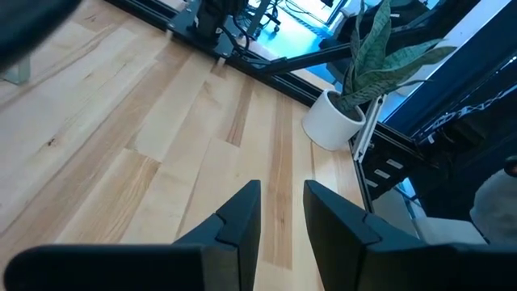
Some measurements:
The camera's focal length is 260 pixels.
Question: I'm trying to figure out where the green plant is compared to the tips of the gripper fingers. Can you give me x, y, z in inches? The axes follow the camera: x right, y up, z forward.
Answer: (6.7, 5.3, 11.5)

